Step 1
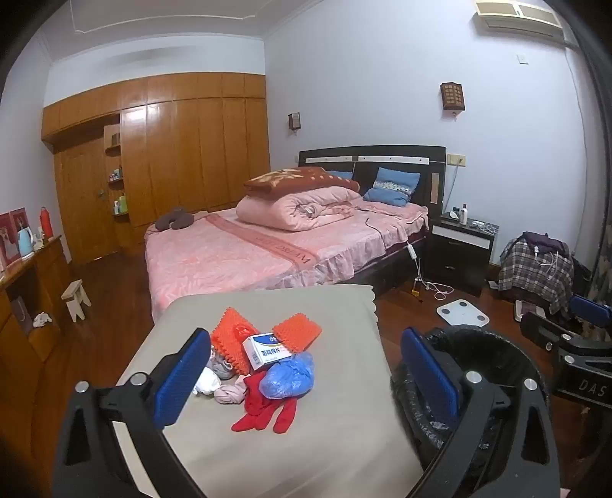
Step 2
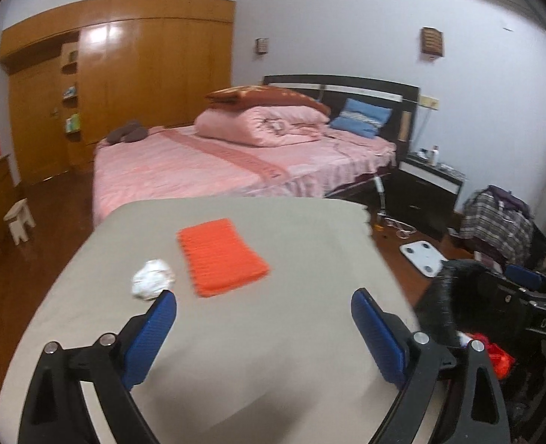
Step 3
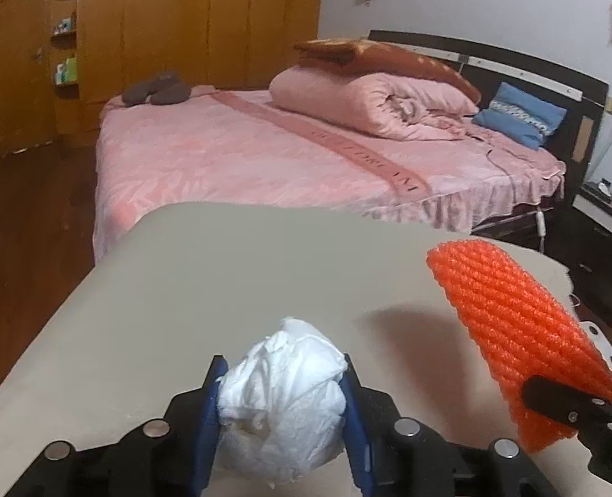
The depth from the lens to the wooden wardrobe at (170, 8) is 2.22m.
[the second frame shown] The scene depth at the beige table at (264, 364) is 0.20m.
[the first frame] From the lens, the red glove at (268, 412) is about 0.31m away.
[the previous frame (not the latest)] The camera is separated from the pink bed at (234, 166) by 0.91m.
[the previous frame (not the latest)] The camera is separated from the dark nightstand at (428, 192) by 1.28m.
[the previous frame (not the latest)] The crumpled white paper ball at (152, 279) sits 0.25m from the camera.
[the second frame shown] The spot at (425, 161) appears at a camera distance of 1.32m.
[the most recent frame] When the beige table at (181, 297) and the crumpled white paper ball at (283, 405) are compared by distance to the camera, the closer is the crumpled white paper ball.
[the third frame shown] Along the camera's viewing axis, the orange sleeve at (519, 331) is 0.16m out.
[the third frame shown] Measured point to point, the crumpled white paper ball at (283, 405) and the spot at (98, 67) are 3.14m apart.
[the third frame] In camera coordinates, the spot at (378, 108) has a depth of 1.02m.
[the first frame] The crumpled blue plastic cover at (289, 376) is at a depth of 0.33m.
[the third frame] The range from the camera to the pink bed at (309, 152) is 0.86m.
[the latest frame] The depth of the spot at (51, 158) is 2.21m.
